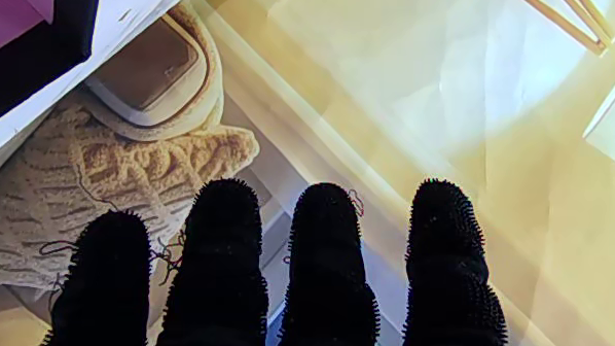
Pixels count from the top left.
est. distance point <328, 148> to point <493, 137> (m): 0.182
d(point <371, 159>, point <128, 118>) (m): 0.238
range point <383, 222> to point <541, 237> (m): 0.174
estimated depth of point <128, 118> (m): 0.524
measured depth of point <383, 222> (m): 0.556
